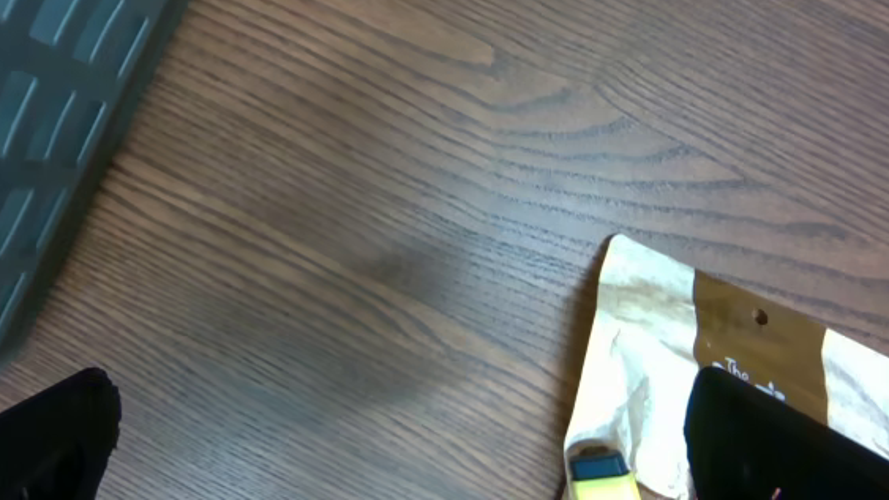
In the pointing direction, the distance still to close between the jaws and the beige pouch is 11 cm.
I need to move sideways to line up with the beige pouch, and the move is 13 cm to the right.
